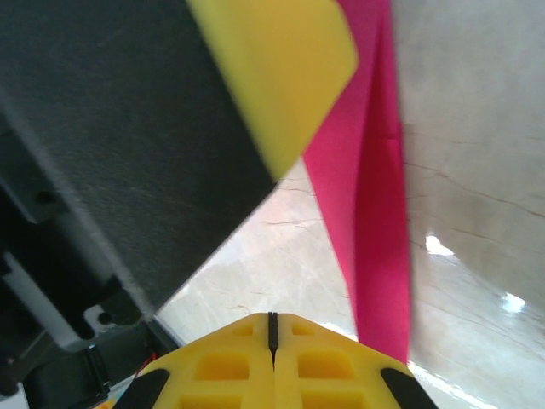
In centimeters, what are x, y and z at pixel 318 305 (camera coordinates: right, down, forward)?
(2.3, 4.5, 15.1)

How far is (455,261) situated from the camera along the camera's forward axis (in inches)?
3.77

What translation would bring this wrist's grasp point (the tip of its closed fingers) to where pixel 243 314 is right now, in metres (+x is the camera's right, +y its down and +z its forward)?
(-0.017, 0.035, 0.121)

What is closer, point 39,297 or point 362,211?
point 39,297

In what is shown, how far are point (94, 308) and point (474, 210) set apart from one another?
0.095 m

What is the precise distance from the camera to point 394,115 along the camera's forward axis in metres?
0.097

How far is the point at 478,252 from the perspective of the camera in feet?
0.295

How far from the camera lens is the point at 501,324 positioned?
0.091 meters

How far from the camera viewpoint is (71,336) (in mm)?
70

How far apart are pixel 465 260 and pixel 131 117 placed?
0.092 metres

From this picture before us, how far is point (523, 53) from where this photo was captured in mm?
71

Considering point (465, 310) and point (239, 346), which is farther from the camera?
point (465, 310)

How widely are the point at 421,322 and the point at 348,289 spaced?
2.9 cm

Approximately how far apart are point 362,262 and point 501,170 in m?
0.054

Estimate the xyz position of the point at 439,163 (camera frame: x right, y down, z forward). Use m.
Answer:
(0.047, -0.012, 0.091)

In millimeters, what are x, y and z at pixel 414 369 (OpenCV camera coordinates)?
(52, 58, 119)

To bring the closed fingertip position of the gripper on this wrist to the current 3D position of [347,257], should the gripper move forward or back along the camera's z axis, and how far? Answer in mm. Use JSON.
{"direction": "forward", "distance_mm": 33}

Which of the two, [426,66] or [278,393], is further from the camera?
[426,66]

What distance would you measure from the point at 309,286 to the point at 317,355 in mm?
82

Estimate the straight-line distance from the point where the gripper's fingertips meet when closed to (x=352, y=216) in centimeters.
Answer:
4.9

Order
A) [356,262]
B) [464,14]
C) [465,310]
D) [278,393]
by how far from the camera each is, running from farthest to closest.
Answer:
1. [356,262]
2. [465,310]
3. [464,14]
4. [278,393]

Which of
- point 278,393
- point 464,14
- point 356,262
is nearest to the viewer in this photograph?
point 278,393

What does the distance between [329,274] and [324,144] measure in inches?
2.16

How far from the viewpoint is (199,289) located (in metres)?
0.264

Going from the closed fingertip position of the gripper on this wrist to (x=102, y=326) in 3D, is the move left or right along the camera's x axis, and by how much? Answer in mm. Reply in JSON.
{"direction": "left", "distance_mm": 37}

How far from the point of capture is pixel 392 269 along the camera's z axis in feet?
0.364

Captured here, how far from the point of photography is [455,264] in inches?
3.78
